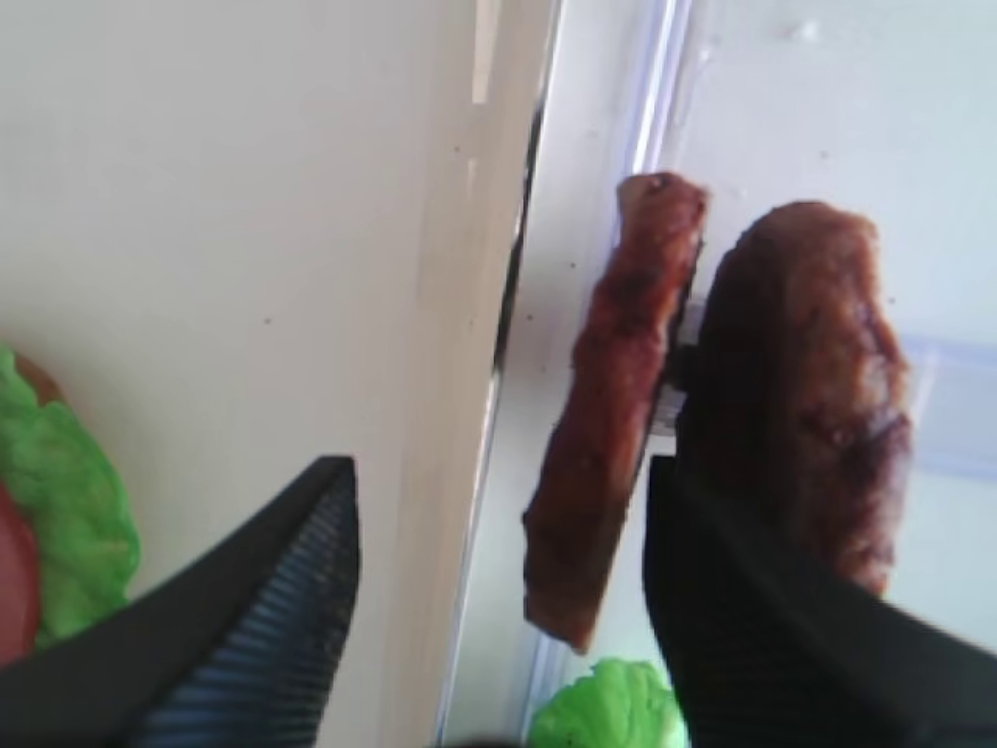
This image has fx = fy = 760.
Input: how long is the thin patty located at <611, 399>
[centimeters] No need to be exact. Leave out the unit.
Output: 8
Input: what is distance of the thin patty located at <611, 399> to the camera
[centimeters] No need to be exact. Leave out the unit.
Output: 11
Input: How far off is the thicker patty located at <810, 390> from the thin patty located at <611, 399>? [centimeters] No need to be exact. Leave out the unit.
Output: 3
